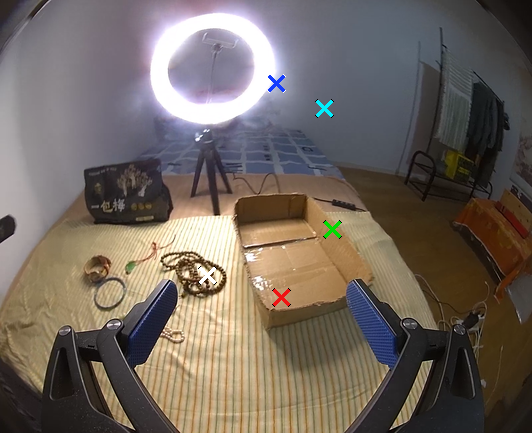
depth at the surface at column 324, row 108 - 147.8 centimetres
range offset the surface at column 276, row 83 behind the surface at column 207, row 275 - 103.5 centimetres
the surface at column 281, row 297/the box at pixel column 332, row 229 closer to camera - the surface at column 281, row 297
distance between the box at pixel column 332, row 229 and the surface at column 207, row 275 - 23.8 centimetres
